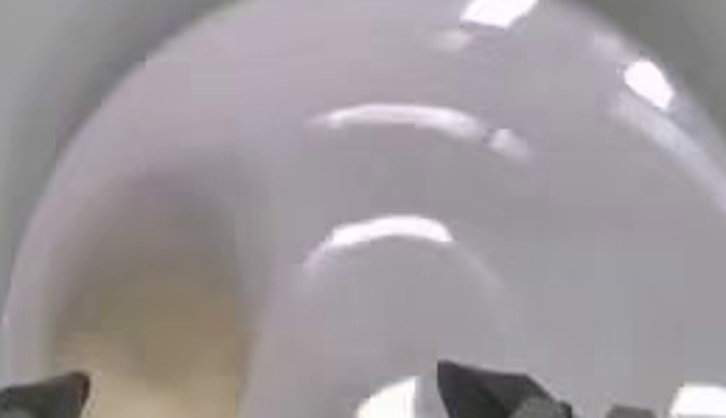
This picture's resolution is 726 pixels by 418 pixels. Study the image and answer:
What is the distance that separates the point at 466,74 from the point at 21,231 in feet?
0.640

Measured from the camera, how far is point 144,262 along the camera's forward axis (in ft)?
1.213

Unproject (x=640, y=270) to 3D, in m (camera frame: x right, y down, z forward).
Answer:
(0.114, 0.026, 0.405)

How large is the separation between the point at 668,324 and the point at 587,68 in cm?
11.4

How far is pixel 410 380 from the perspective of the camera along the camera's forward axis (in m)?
0.400

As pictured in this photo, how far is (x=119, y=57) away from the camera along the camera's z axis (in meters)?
0.373

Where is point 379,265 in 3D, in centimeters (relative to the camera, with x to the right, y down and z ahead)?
(0.6, 2.3, 39.3)

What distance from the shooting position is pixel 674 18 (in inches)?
16.11

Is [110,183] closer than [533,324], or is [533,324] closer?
[110,183]

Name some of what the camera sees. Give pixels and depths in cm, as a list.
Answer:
- plate (463, 189): 39.5 cm

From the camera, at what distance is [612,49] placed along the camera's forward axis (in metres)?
0.377

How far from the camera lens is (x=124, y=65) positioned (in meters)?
0.373

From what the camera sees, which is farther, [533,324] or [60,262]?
[533,324]

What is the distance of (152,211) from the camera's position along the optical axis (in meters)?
0.367

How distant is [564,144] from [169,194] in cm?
16.3

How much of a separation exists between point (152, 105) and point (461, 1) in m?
0.128

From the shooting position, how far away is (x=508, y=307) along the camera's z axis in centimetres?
40.3
